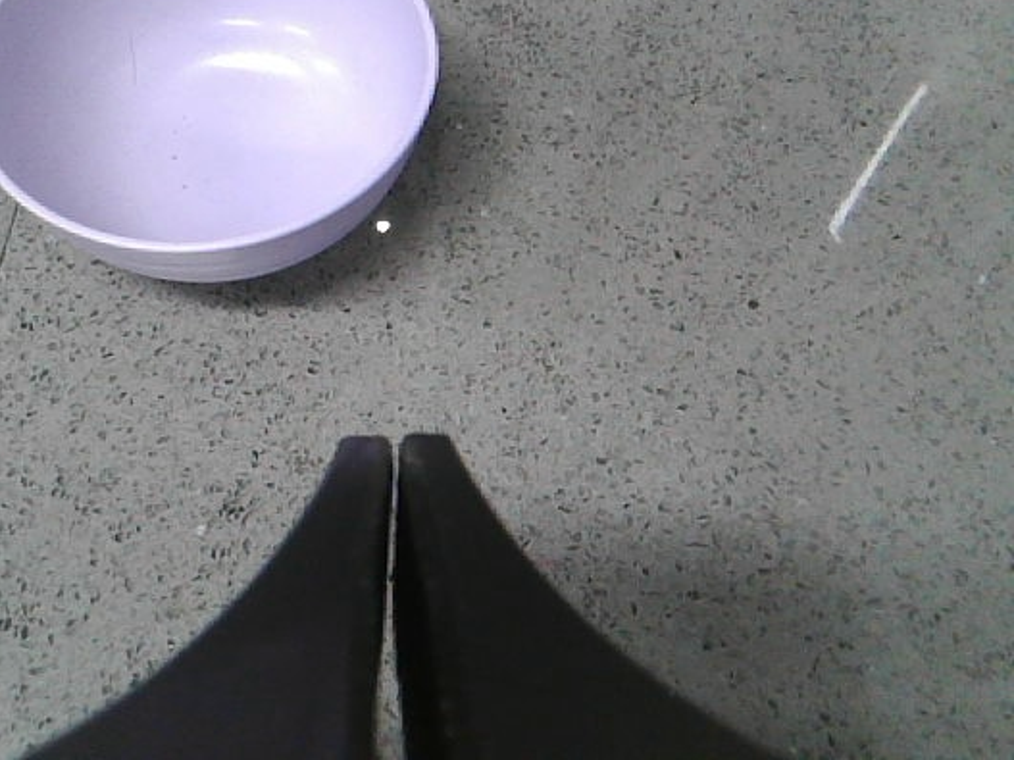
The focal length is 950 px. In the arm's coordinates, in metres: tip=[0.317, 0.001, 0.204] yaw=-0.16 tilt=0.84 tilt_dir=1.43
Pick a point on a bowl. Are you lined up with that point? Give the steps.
Bowl: pixel (199, 81)
Going straight down, the gripper lands at: (392, 635)
Offset right in the picture ~ -0.068 m
Offset up in the picture ~ 0.174 m
Picture right, in the arm's axes = (cos(yaw), sin(yaw)) = (cos(-0.16), sin(-0.16)) = (0.987, -0.159)
Picture up, in the arm's axes = (-sin(yaw), cos(yaw)) = (0.159, 0.987)
Move = offset right * picture right + offset up * picture up = -0.068 * (0.987, -0.159) + 0.174 * (0.159, 0.987) = (-0.039, 0.183) m
Target = tip + move = (0.317, 0.001) + (-0.039, 0.183) = (0.278, 0.184) m
Distance to move = sqrt((-0.039)**2 + 0.183**2) = 0.187 m
Lined up (within 0.02 m)? 0.187 >= 0.02, so no
